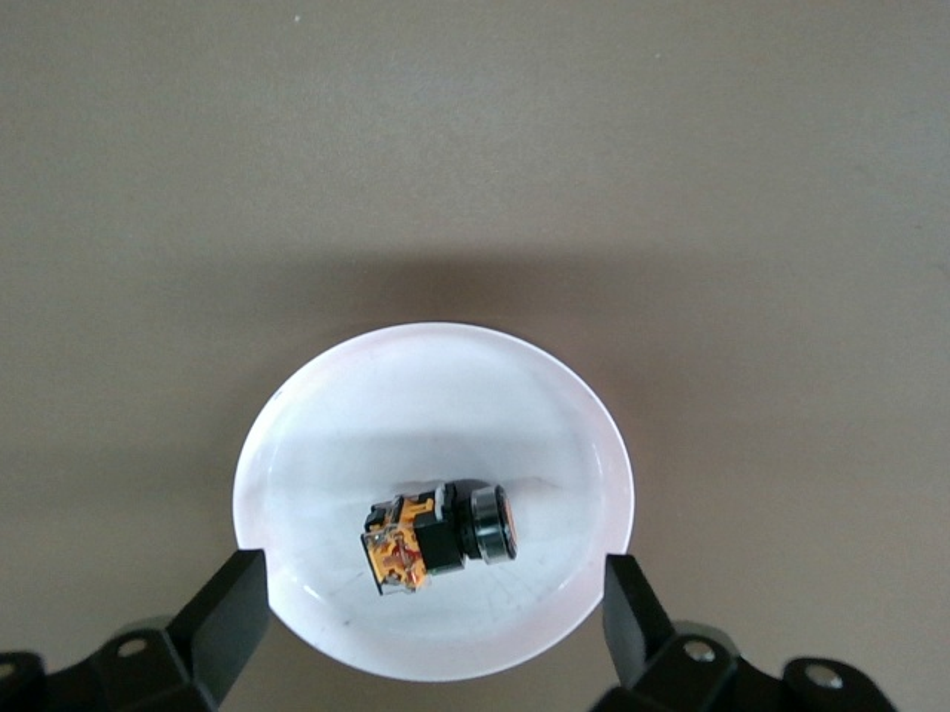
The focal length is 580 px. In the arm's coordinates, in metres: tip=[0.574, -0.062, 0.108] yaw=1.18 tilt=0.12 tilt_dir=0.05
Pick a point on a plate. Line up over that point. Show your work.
Plate: pixel (407, 408)
Spot straight below the gripper: (440, 431)
Gap right in the picture ≈ -0.015 m
Gap up in the picture ≈ 0.012 m
Picture right, in the arm's axes = (cos(yaw), sin(yaw)) = (cos(1.18), sin(1.18)) = (0.381, 0.925)
Picture up, in the arm's axes = (-sin(yaw), cos(yaw)) = (-0.925, 0.381)
Move = gap right × picture right + gap up × picture up = -0.015 × (0.381, 0.925) + 0.012 × (-0.925, 0.381) = (-0.017, -0.009) m
Target = tip + move = (0.574, -0.062) + (-0.017, -0.009) = (0.557, -0.071) m
Distance to move = √((-0.017)² + (-0.009)²) = 0.019 m
Already lined up (within 0.02 m)? 0.019 < 0.02, so yes
